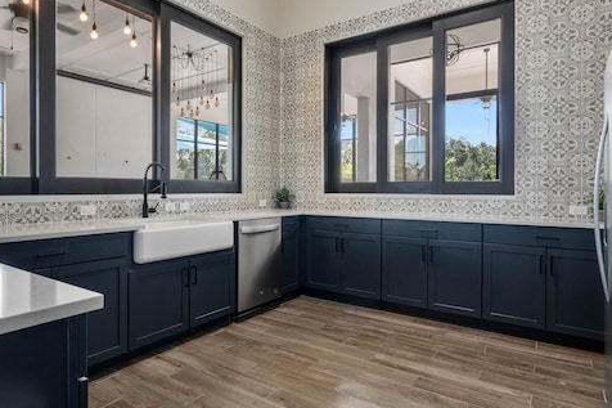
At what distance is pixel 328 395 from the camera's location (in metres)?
2.11

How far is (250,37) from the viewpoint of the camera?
167 inches

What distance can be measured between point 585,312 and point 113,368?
3146mm

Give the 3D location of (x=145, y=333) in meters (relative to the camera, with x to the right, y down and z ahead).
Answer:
(-1.05, 0.85, 2.45)

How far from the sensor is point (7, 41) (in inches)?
95.8

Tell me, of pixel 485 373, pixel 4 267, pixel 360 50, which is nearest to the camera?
pixel 4 267

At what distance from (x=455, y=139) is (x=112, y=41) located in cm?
372

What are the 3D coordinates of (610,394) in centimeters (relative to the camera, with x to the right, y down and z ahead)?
(137, 87, 187)

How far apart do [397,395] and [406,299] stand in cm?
142

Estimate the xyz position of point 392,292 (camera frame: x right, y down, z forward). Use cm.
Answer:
(77, 80, 355)

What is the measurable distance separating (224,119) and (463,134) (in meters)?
2.42

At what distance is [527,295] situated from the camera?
301cm

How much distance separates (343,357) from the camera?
8.57ft

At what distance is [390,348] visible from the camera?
2.78m

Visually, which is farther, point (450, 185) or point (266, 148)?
point (266, 148)

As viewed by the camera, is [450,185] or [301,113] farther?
[301,113]

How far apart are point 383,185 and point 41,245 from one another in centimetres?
311

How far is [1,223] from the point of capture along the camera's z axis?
7.34 ft

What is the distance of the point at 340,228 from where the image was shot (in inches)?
150

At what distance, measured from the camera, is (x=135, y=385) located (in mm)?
2127

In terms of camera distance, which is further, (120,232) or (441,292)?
(441,292)

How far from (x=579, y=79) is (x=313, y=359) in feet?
9.53

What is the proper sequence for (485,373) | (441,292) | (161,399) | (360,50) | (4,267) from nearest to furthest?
(4,267)
(161,399)
(485,373)
(441,292)
(360,50)
